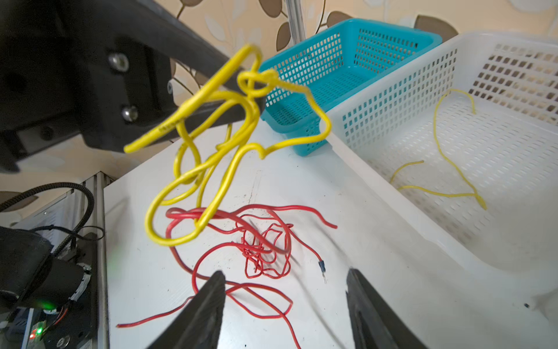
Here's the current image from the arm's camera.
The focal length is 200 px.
The distance from the camera to the spot at (280, 174) is 38.8 cm.
The depth of the spot at (380, 235) is 27.8 cm.
Between the spot at (461, 65) and the spot at (239, 299), the object deeper in the scene is the spot at (461, 65).
For the spot at (280, 179) versus the spot at (108, 106), the deeper object is the spot at (280, 179).
